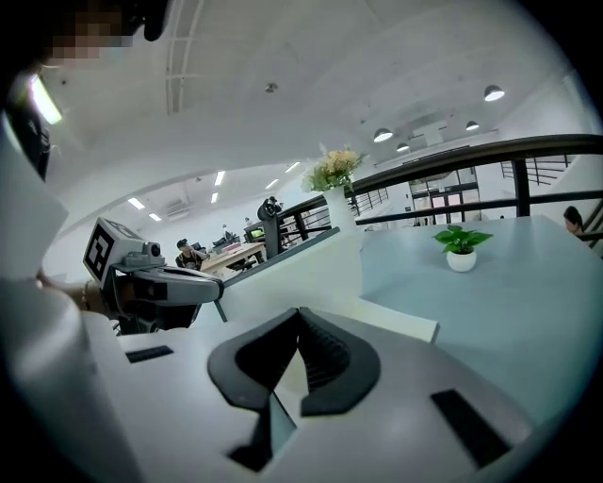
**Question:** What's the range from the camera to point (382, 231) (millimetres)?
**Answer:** 596 millimetres

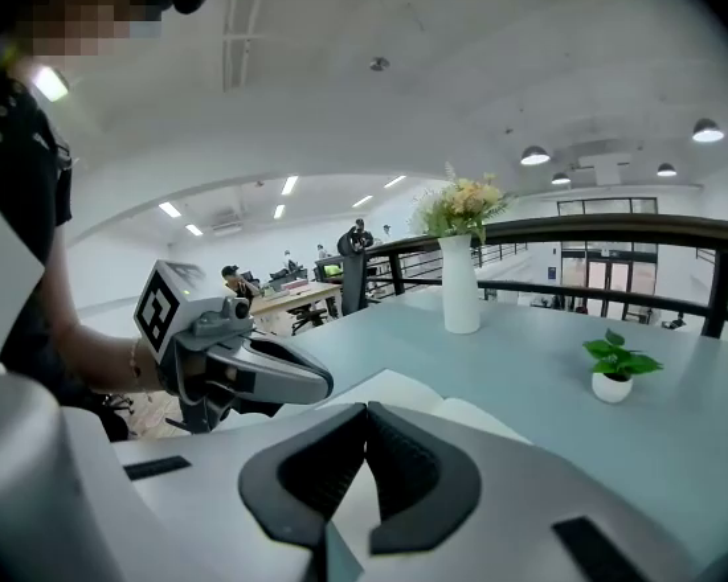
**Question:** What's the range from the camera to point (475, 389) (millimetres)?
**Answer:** 271 millimetres

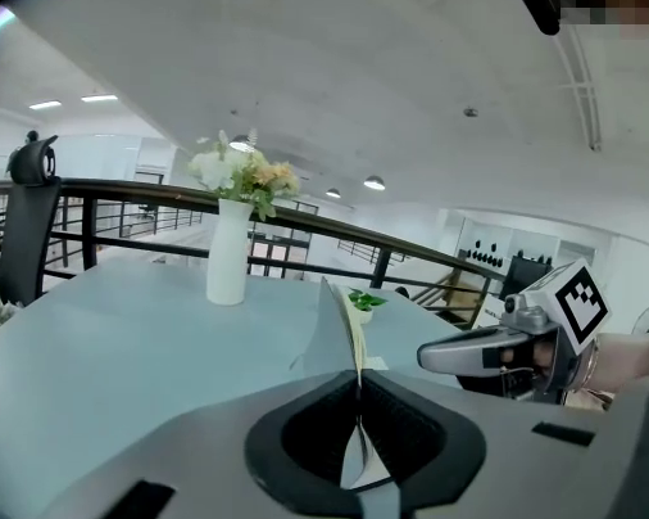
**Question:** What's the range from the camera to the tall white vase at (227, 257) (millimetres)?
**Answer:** 421 millimetres

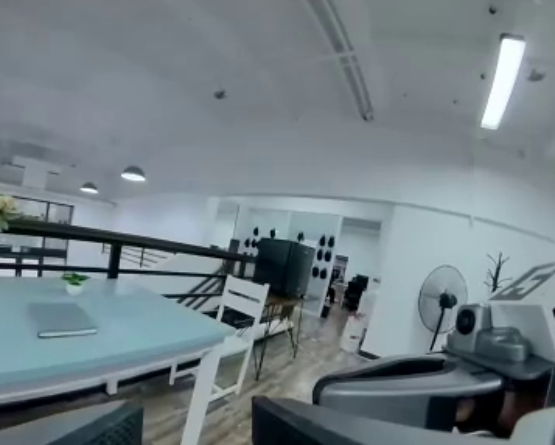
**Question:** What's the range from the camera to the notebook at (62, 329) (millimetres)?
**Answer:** 346 millimetres

